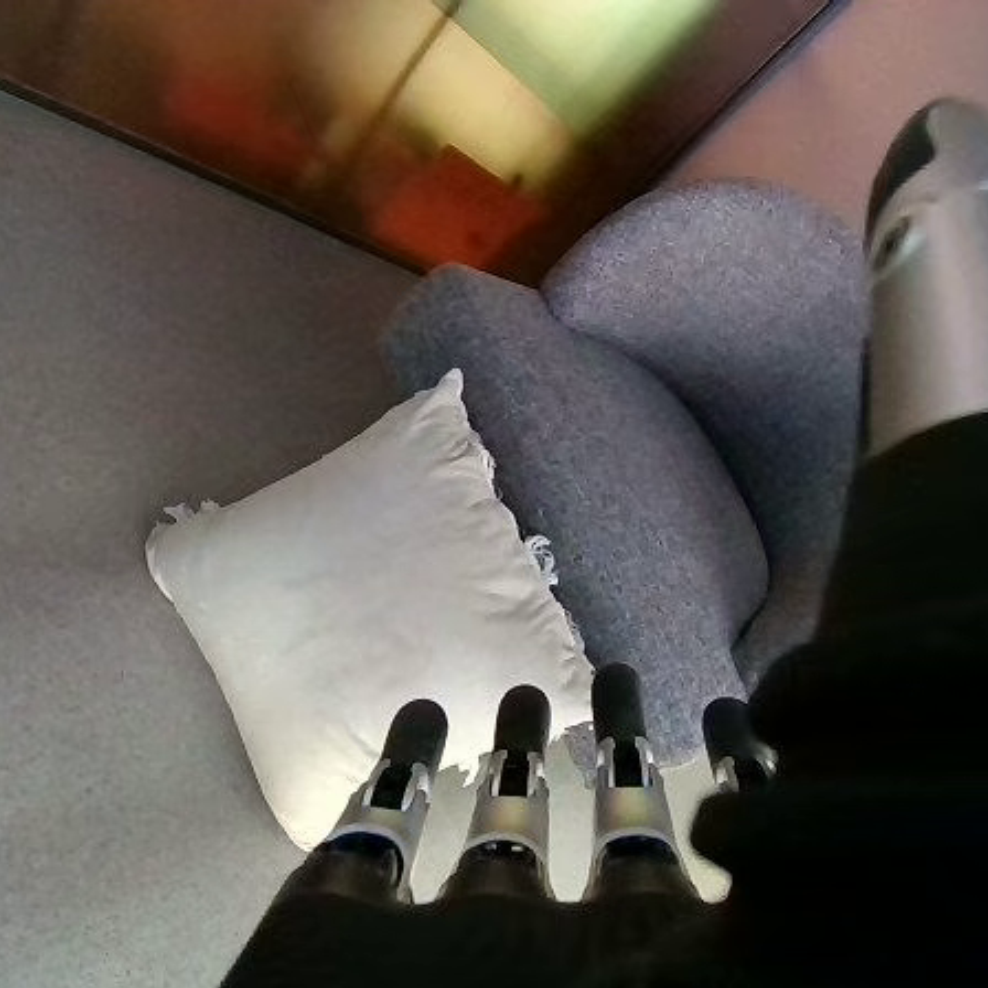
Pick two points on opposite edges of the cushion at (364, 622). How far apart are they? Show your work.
Physical size ≈ 33.0 cm
Opposite edges: (222, 694), (524, 543)
Apparent size = √((524 - 222)² + (694 - 543)²) = 338 px
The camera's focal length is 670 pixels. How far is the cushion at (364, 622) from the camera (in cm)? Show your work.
Distance = focal length × physical size / apparent size = 670 × 33.0 / 338 = 65.4 cm
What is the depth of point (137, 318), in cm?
86.3
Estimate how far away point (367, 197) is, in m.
1.268
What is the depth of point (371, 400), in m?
1.118
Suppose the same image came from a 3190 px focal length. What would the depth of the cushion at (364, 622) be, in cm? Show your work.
Distance = focal length × physical size / apparent size = 3190 × 33.0 / 338 = 311.4 cm
